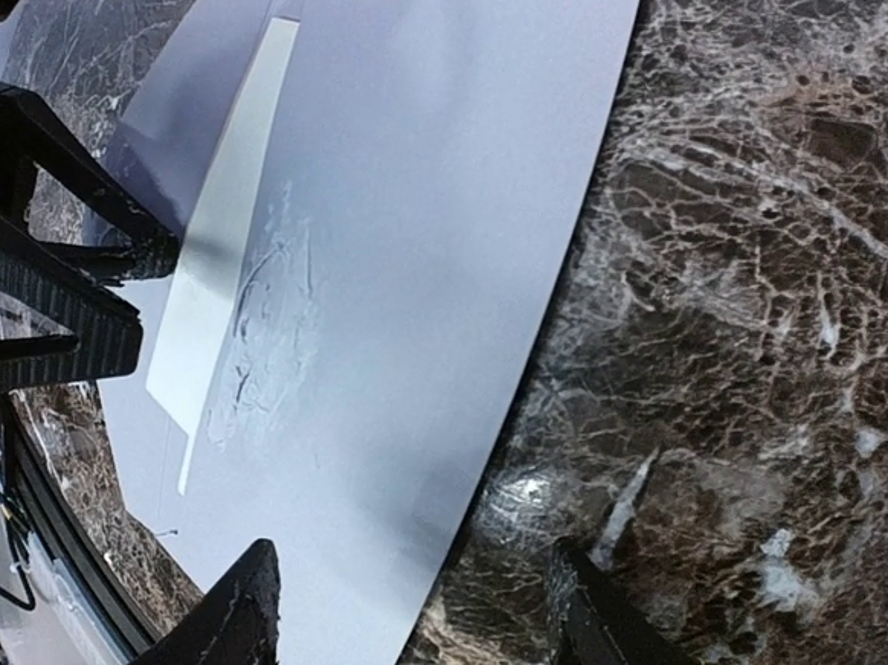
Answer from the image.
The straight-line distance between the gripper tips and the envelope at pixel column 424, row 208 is 7.5 centimeters.
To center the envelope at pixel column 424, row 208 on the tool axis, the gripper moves 0.3 centimeters to the right and 5.7 centimeters up.
